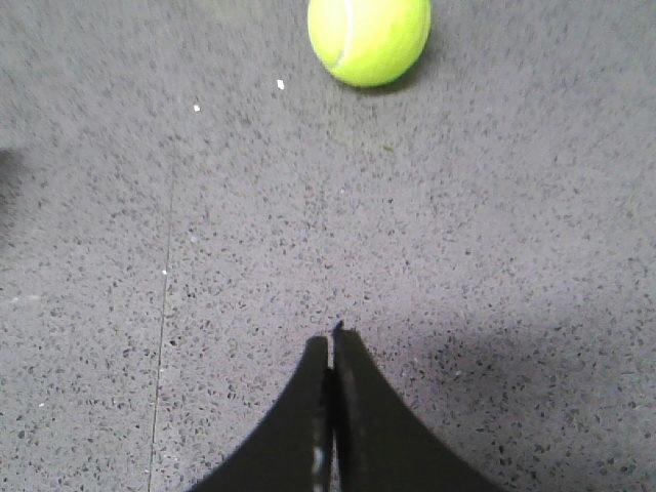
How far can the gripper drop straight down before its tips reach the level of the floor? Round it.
Around 0.12 m.
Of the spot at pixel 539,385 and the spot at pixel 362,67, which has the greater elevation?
The spot at pixel 362,67.
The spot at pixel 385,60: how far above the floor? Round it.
Around 0.03 m.
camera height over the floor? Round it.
Around 0.24 m.
